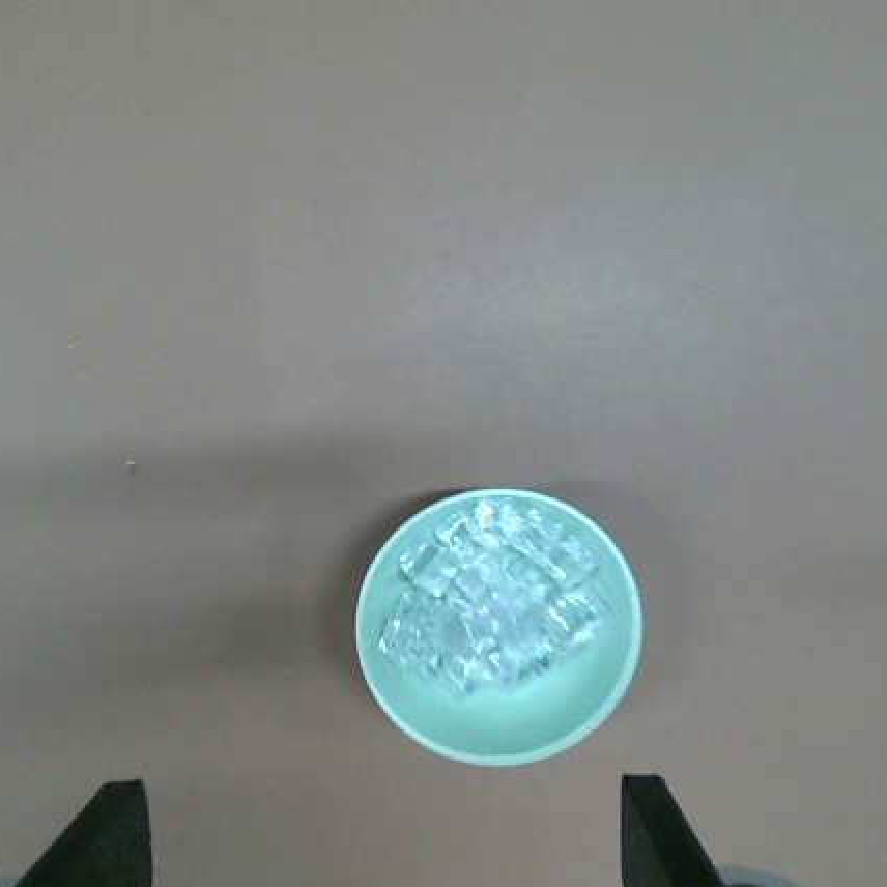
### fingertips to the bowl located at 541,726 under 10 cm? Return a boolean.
False

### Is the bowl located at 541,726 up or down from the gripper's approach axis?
Down.

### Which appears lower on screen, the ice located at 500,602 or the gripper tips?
The gripper tips.

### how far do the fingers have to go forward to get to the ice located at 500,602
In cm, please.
About 23.3 cm.

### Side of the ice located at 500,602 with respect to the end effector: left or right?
Right.

